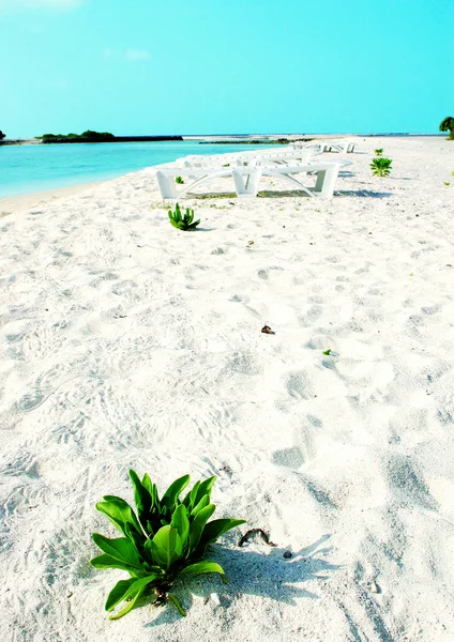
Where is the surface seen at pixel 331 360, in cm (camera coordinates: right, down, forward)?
(56, 21, 269)

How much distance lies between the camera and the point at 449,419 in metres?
2.18

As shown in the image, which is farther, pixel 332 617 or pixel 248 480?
pixel 248 480

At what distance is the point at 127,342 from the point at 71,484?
116cm

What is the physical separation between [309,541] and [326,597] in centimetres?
20

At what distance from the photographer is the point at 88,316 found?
128 inches

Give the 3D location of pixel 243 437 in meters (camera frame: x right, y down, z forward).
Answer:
(0.07, 0.48, 2.09)

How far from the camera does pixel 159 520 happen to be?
147cm

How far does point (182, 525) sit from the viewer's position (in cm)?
134

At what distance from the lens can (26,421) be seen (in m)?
2.21

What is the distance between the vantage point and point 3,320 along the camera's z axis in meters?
3.23

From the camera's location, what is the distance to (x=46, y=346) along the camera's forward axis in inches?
114

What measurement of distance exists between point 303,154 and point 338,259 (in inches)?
236

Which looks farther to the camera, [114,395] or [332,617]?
[114,395]

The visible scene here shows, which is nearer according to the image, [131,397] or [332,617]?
[332,617]

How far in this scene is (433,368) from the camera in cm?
257

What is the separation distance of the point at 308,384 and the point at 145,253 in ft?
8.85

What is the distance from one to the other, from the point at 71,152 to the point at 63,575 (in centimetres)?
3568

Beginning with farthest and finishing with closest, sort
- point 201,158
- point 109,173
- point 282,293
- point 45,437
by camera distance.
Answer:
1. point 109,173
2. point 201,158
3. point 282,293
4. point 45,437

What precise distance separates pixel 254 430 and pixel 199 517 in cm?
76

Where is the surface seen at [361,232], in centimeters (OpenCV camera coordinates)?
(146, -96, 550)

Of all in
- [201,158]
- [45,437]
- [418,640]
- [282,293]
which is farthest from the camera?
[201,158]

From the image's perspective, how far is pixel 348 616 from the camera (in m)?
1.33
